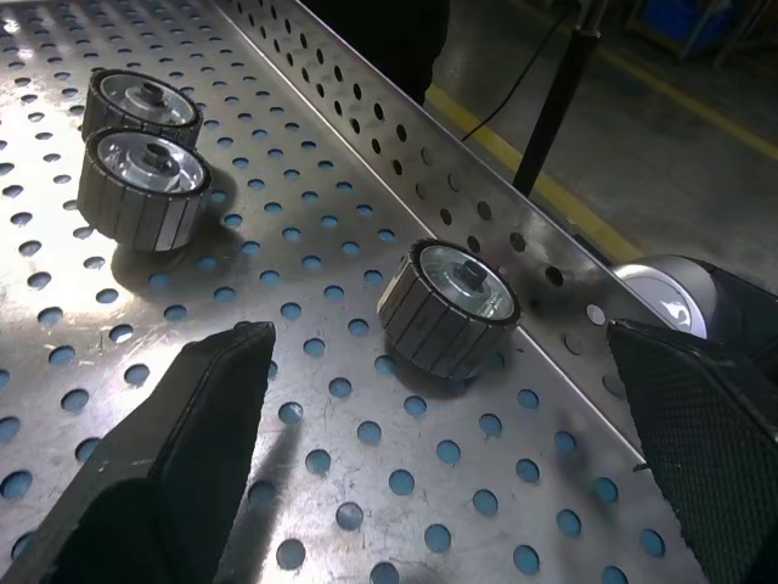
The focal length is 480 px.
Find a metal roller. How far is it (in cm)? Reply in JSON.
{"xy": [446, 307], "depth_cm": 12.9}
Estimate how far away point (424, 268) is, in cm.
14.0
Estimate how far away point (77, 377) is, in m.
0.129
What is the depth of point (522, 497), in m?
0.125
